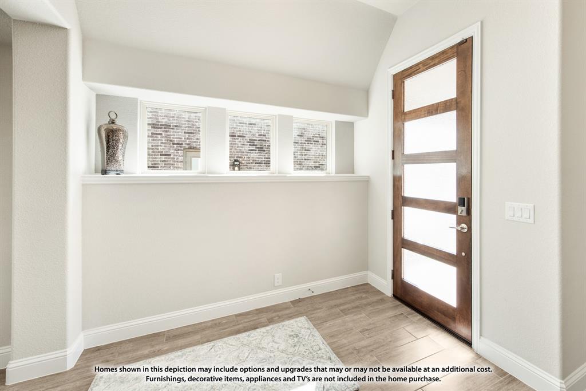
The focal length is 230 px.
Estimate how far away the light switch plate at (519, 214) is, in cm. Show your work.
Endpoints: (505, 211), (534, 214)
Actual span ≈ 20.3 cm
Apparent span = √((534 - 505)² + (214 - 211)²) = 29 px
Depth = focal length · actual span / apparent span = 230 · 20.3 / 29 = 161.0 cm
